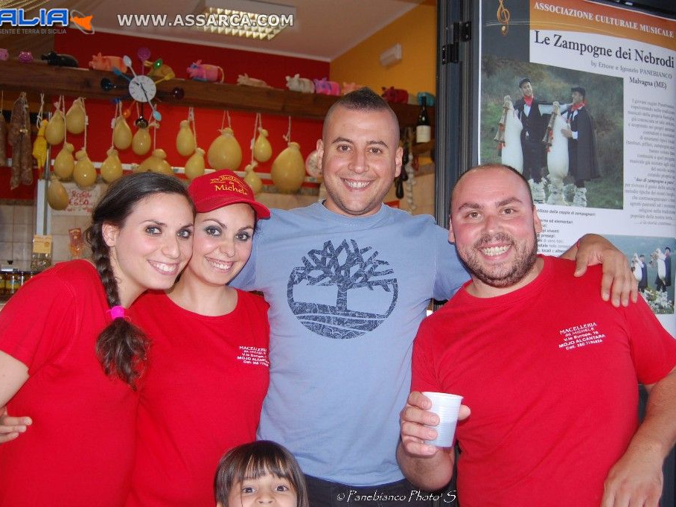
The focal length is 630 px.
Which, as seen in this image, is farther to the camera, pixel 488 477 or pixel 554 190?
pixel 554 190

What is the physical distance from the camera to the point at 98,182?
21.4 feet

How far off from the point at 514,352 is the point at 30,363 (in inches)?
52.3

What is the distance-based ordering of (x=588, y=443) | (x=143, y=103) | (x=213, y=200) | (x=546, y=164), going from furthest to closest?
(x=143, y=103) > (x=546, y=164) > (x=213, y=200) > (x=588, y=443)

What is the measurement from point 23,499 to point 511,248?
1562 mm

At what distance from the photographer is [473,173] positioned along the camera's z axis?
6.76ft

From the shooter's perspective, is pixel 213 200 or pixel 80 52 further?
pixel 80 52

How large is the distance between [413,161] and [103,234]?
418 centimetres

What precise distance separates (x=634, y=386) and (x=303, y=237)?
3.77ft

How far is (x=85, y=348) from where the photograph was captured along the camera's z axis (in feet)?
5.77

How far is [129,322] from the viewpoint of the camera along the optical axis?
1.85 metres

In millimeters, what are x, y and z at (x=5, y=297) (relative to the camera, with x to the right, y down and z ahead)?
(-2422, 320, 4598)

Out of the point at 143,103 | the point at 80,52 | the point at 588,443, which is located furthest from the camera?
the point at 80,52

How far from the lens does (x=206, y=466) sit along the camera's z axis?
1.95 metres

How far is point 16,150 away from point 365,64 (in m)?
3.84

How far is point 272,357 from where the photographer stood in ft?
7.01

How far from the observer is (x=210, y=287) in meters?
2.15

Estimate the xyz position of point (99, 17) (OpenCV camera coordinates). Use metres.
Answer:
(-2.49, -2.46, 6.57)

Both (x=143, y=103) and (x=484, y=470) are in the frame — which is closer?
(x=484, y=470)

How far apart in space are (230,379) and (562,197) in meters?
1.60

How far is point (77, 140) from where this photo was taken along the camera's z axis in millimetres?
6615

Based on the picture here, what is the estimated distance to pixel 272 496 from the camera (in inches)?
74.6

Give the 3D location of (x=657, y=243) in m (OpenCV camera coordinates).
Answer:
(1.46, -0.05, 2.88)
